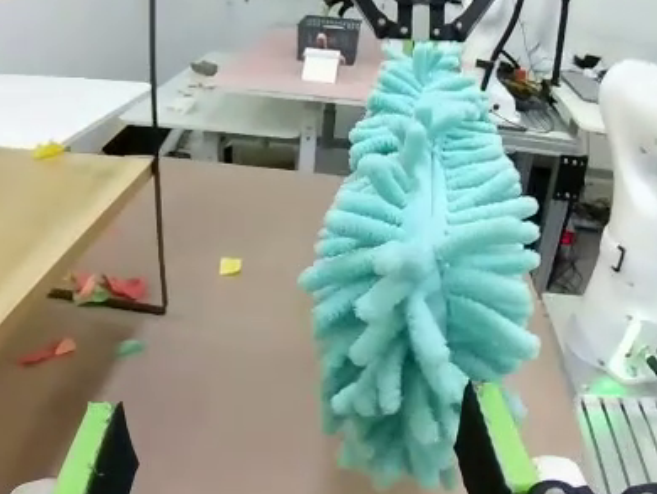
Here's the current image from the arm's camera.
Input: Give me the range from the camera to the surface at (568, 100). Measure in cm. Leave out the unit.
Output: 191.9
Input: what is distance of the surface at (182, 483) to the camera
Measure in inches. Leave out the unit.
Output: 16.0
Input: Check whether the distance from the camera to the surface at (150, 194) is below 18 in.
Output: No.
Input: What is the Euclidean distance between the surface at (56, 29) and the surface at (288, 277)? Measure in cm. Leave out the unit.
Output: 203.0
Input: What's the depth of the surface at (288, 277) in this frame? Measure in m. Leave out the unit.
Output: 0.664
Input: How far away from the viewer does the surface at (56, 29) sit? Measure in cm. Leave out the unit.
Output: 216.0
